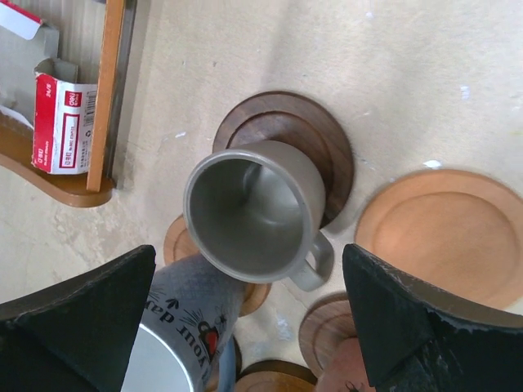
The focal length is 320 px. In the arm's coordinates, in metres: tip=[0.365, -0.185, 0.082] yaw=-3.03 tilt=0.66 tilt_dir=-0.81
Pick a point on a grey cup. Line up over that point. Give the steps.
Grey cup: pixel (255, 196)
Spot straight below the gripper: (290, 213)
Offset right in the picture ~ -0.022 m
Offset up in the picture ~ 0.009 m
Picture right, in the arm's axes = (cos(yaw), sin(yaw)) = (cos(-3.03), sin(-3.03)) = (-0.994, -0.111)
Picture up, in the arm's axes = (-sin(yaw), cos(yaw)) = (0.111, -0.994)
Move = offset right * picture right + offset up * picture up = -0.022 * (-0.994, -0.111) + 0.009 * (0.111, -0.994) = (0.023, -0.007) m
New position = tip + move = (0.365, -0.185) + (0.023, -0.007) = (0.388, -0.192) m
Distance to move = sqrt(0.023**2 + (-0.007)**2) = 0.024 m
Lined up already (within 0.02 m)? 0.024 >= 0.02, so no
